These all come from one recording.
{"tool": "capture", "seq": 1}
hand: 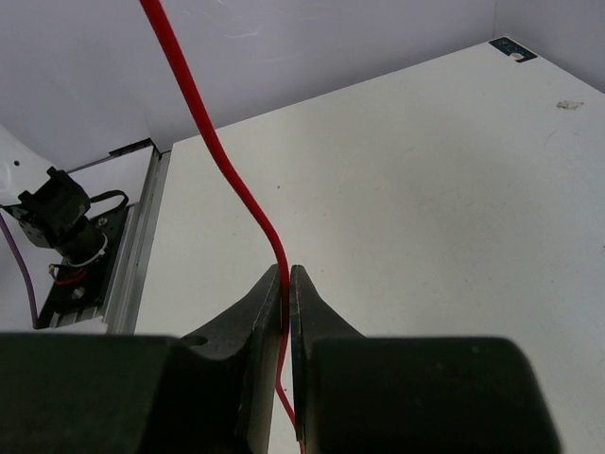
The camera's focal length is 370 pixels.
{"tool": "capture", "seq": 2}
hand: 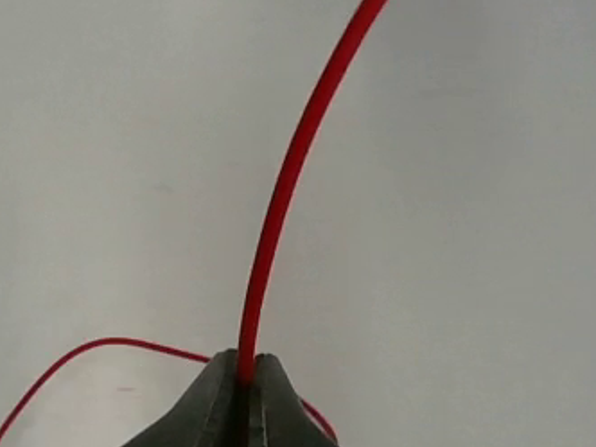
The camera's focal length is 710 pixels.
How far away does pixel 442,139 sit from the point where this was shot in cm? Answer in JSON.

{"estimate_cm": 51.3}

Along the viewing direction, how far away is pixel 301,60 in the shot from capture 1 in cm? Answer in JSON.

{"estimate_cm": 72.1}

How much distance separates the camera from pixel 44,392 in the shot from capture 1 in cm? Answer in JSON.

{"estimate_cm": 3.8}

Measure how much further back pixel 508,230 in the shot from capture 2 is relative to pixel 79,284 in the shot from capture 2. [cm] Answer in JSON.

{"estimate_cm": 14.3}

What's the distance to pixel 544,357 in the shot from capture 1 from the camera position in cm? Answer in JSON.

{"estimate_cm": 31.6}

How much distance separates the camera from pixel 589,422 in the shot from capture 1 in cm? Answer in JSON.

{"estimate_cm": 27.9}

